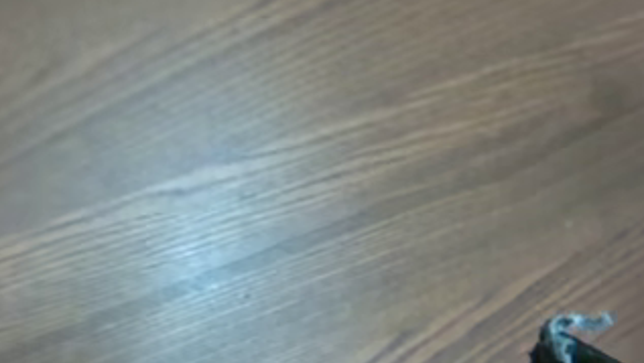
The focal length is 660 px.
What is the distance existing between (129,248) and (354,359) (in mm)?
178

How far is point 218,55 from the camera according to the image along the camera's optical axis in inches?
20.35

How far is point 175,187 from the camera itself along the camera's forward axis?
0.481 meters

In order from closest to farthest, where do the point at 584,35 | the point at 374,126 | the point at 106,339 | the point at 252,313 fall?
the point at 106,339
the point at 252,313
the point at 374,126
the point at 584,35

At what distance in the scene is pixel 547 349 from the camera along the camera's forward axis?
100 mm

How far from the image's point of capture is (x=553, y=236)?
0.561 metres

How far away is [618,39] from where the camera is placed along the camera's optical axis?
63.2cm

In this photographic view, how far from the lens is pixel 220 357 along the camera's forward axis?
46.2cm

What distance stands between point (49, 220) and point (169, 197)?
0.286ft

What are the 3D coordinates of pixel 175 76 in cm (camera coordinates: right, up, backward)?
(-11.5, 8.2, -50.2)

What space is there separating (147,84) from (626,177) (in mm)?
403

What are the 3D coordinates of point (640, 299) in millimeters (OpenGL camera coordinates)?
(244, -90, -568)

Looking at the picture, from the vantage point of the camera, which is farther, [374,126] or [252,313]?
[374,126]

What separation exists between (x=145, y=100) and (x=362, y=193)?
182 millimetres

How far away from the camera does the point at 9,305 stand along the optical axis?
1.404ft

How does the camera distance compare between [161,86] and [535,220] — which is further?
[535,220]

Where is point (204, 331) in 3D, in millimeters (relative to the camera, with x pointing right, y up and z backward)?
(-84, -104, -463)

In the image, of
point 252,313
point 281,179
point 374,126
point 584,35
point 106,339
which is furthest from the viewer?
point 584,35

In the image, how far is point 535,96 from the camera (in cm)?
59.1

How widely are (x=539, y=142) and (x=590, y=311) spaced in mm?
136

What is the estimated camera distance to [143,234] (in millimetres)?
466

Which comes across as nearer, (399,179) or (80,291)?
(80,291)

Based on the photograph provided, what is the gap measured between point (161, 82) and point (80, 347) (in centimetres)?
20.4
